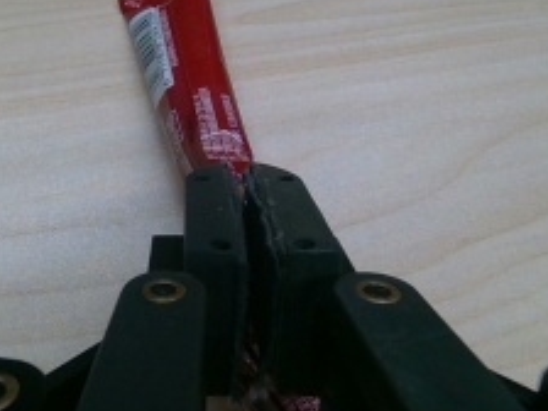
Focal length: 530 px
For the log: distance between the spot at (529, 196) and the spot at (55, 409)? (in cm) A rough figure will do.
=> 13
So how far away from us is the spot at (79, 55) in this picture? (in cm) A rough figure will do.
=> 14
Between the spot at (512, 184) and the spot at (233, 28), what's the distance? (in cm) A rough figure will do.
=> 9
